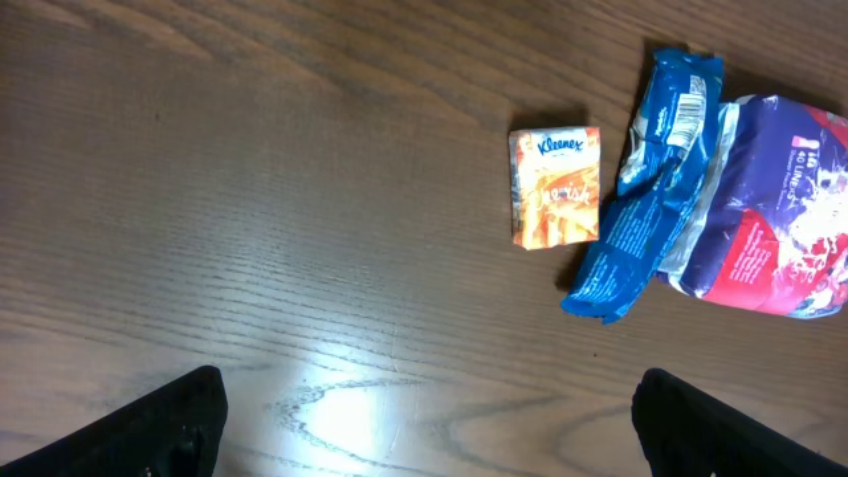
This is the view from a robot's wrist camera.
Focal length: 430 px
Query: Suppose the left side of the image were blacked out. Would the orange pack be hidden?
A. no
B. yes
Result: A. no
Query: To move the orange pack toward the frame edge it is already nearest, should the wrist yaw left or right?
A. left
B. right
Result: A. left
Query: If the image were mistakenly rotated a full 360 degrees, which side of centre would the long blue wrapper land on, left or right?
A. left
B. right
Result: B. right
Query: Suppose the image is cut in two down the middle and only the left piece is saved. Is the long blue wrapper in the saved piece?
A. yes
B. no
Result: B. no
